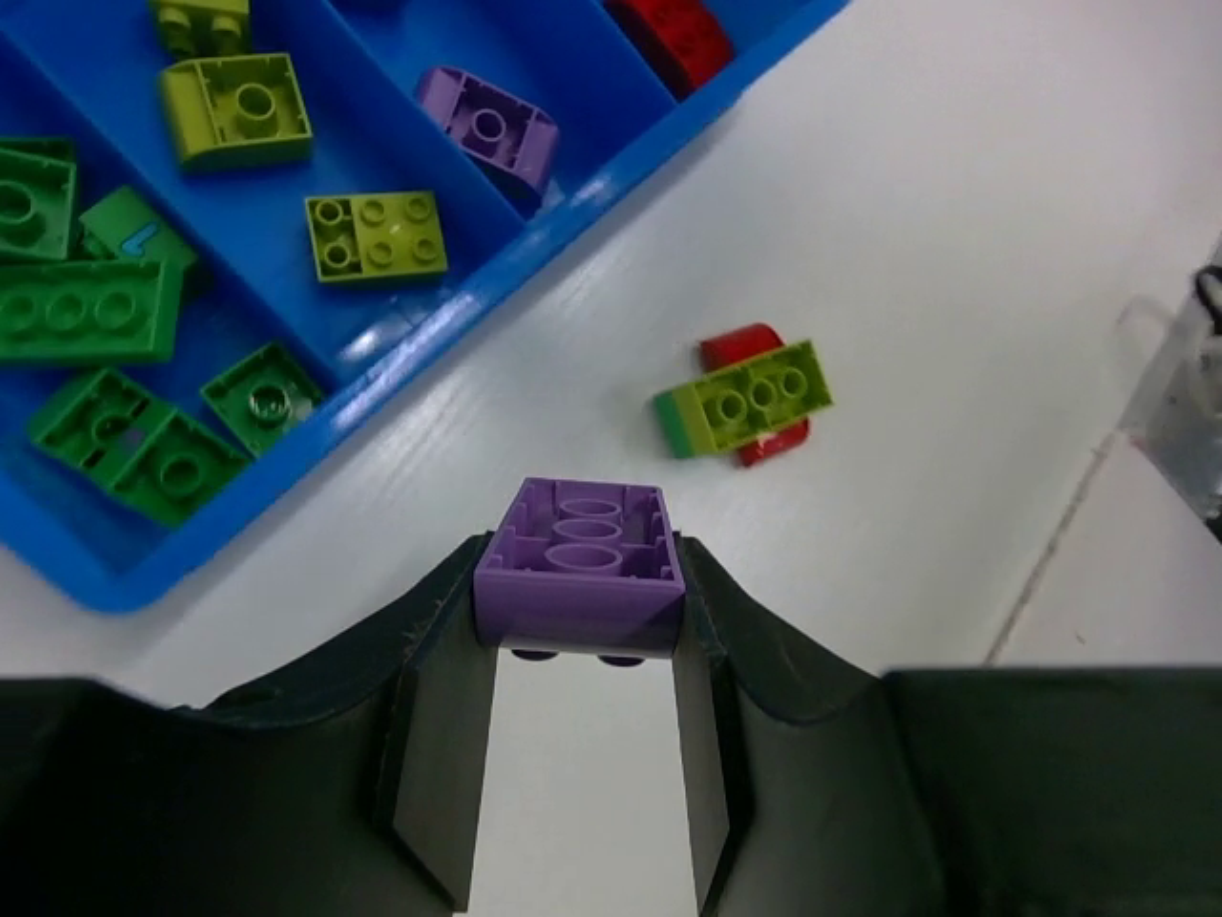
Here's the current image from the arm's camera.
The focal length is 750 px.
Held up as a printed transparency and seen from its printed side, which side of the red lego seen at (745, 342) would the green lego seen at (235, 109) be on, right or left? left
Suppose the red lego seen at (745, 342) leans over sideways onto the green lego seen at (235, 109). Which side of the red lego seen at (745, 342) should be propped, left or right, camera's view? left
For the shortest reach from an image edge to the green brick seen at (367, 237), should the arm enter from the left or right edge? left
